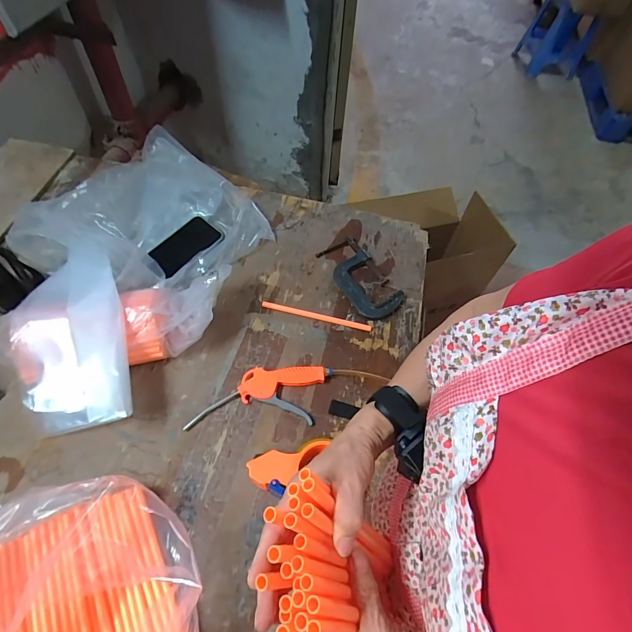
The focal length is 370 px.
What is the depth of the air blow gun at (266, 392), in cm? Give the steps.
Edges: (183, 427), (313, 422)
True size ≈ 21.3 cm
Size in pixels = √((313 - 183)² + (427 - 422)²) = 130 px
Distance = focal length · true size / size in pixels = 370 · 21.3 / 130 = 60.6 cm
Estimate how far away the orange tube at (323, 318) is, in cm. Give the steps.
Edges: (261, 304), (372, 329)
True size ≈ 21.3 cm
Size in pixels = √((372 - 261)² + (329 - 304)²) = 114 px
Distance = focal length · true size / size in pixels = 370 · 21.3 / 114 = 69.1 cm
